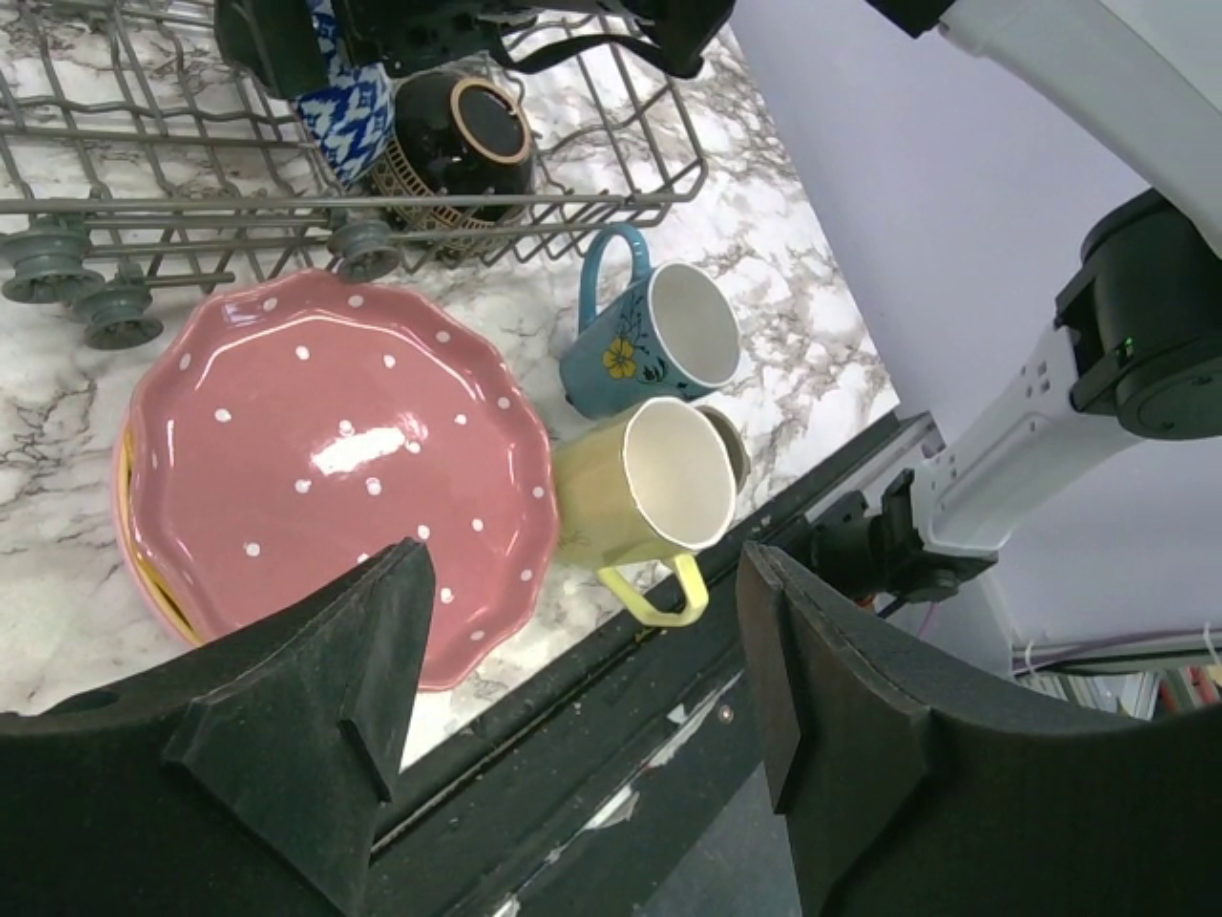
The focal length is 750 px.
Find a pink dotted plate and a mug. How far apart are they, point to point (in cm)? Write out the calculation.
Pink dotted plate: pixel (319, 421), depth: about 33.7 cm
Mug: pixel (646, 329), depth: about 42.5 cm
Difference across the image: about 16.1 cm
Depth difference = 42.5 - 33.7 = 8.8 cm
Total distance = sqrt(difference across the image^2 + depth difference^2) = sqrt(16.1^2 + 8.8^2) = 18.3 cm
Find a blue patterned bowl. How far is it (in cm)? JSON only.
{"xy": [350, 115], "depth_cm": 32.7}
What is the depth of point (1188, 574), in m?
0.723
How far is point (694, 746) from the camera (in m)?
0.496
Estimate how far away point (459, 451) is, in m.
0.382
